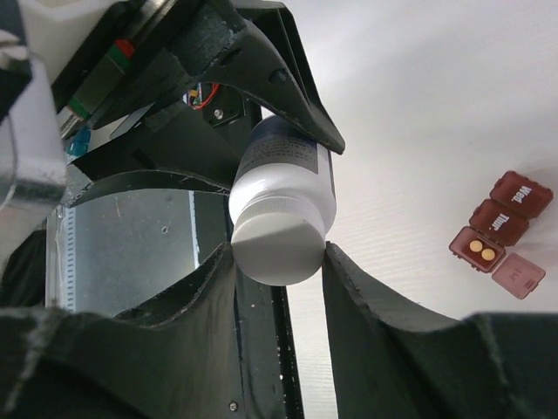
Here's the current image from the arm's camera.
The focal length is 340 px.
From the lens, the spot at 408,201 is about 35 cm away.
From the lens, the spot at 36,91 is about 6 cm away.
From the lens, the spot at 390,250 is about 35 cm away.
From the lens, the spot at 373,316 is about 7 cm away.
